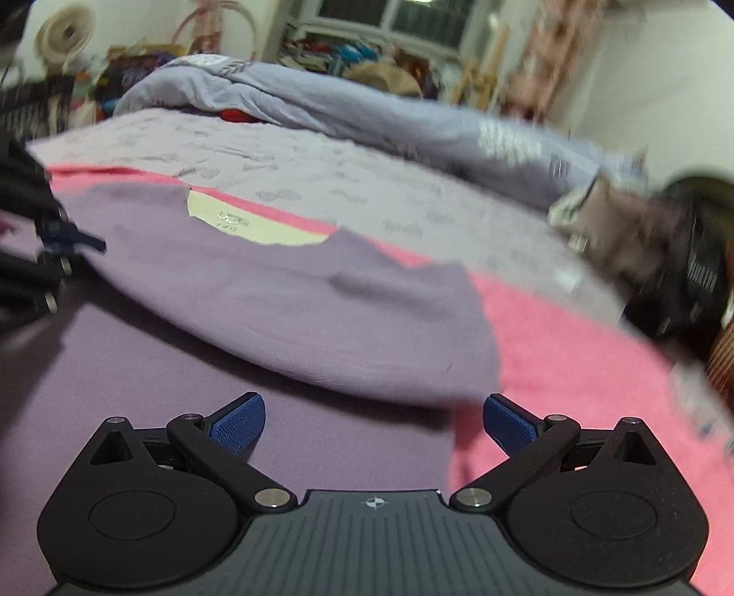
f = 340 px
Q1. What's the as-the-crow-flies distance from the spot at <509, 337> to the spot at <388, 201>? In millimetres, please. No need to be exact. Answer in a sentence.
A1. The spot at <388, 201> lies at a distance from the spot at <509, 337> of about 290 mm.

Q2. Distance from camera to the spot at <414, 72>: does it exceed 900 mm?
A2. Yes.

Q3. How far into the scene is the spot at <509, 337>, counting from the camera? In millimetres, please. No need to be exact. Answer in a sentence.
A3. The distance between the lens and the spot at <509, 337> is 292 mm.

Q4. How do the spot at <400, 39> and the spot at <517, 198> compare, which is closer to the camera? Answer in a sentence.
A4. In this photo, of the spot at <400, 39> and the spot at <517, 198>, the one closer to the camera is the spot at <517, 198>.

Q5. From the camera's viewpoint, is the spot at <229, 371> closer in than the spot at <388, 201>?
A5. Yes.

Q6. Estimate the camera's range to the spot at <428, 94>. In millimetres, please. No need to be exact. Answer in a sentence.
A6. The spot at <428, 94> appears at a camera distance of 1884 mm.

